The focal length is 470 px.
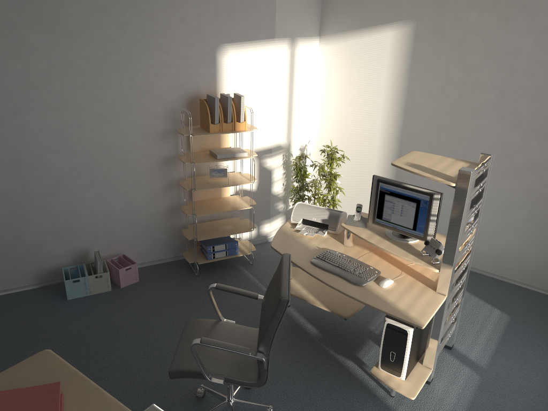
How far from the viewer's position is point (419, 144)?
479 cm

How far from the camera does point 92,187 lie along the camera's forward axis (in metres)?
4.23

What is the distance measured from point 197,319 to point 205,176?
1851 mm

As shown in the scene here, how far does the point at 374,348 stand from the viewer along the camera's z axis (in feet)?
12.0

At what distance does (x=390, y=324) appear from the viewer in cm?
307

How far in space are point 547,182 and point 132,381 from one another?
12.4 ft

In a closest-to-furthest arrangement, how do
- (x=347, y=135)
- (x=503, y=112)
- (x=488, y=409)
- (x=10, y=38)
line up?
(x=488, y=409), (x=10, y=38), (x=503, y=112), (x=347, y=135)

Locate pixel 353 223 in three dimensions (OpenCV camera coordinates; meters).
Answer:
(0.60, 0.14, 3.61)

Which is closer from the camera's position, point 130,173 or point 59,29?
point 59,29

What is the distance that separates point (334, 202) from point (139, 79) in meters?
2.32

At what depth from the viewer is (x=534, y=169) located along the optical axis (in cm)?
422

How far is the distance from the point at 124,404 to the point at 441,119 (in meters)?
3.67

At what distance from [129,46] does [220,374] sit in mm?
2781

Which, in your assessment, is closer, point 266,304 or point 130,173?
point 266,304

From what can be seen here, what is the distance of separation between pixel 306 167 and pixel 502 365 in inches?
106

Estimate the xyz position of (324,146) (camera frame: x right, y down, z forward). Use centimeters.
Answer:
(54, -63, 512)

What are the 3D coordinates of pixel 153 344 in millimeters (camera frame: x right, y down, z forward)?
(-922, 1061, 3626)

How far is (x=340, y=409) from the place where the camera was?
3.08m

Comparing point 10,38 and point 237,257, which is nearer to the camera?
point 10,38

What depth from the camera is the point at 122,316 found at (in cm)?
394

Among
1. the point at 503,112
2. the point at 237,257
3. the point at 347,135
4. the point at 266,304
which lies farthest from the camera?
the point at 347,135

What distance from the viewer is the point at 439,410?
310 centimetres

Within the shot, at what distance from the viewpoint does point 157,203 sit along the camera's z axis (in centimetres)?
456
